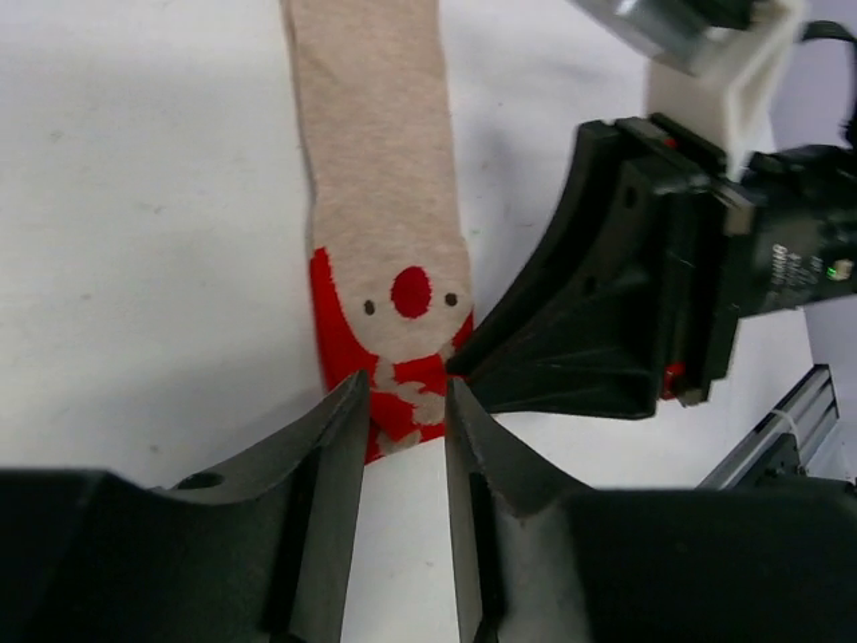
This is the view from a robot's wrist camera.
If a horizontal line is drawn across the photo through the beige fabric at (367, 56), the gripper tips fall below it.
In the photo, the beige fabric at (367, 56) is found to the left of the gripper.
